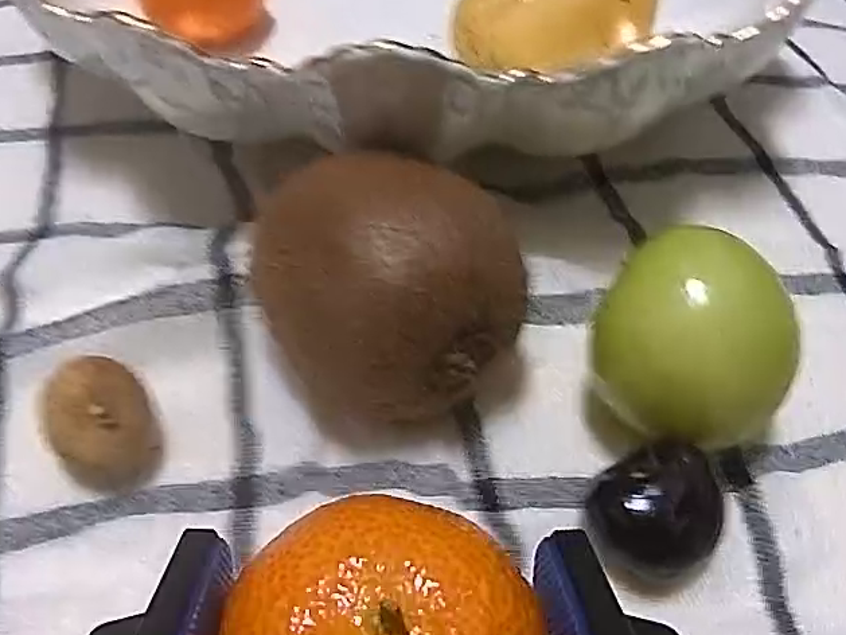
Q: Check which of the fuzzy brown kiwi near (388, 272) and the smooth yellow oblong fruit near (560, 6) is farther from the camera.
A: smooth yellow oblong fruit
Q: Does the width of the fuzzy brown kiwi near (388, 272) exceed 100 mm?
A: No.
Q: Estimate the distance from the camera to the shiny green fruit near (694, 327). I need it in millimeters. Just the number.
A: 155
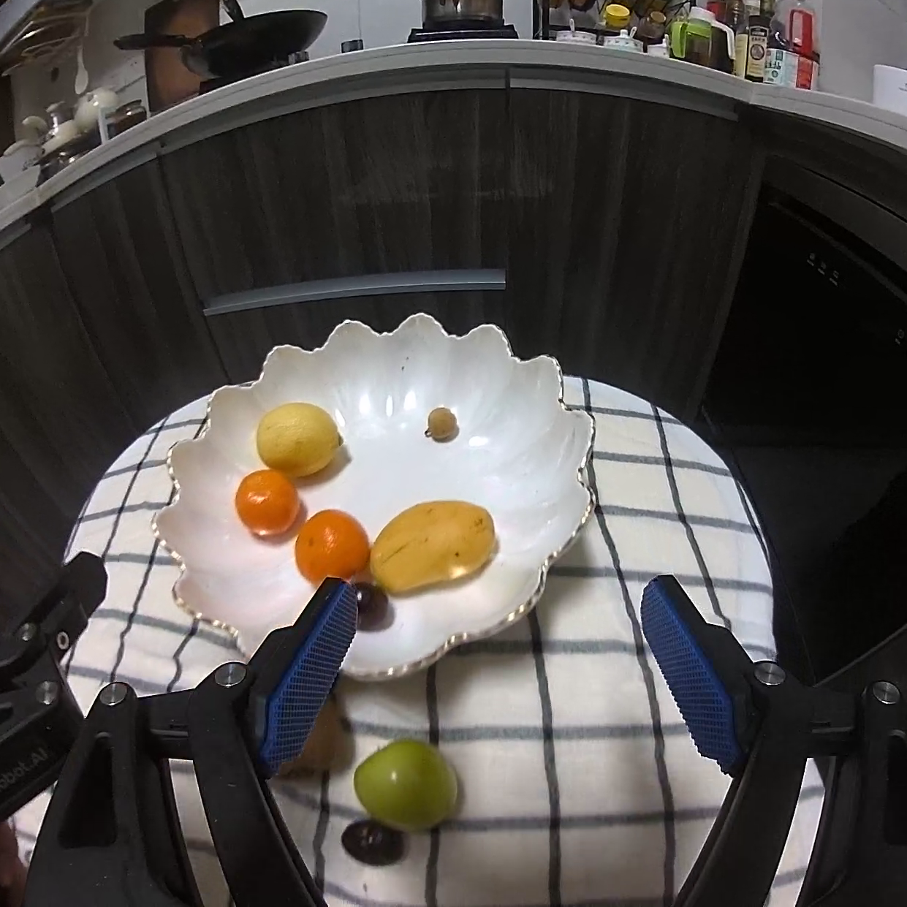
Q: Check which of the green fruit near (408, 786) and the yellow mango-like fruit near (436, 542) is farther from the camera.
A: yellow mango-like fruit
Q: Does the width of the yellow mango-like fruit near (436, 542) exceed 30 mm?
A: Yes.
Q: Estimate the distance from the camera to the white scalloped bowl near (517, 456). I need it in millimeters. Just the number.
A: 319
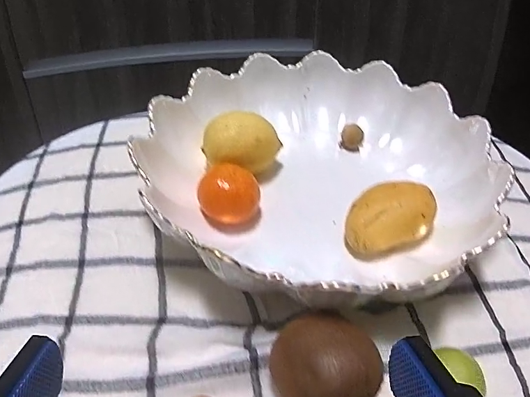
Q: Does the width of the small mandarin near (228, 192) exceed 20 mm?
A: Yes.
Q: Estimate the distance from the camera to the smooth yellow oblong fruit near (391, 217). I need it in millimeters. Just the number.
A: 280
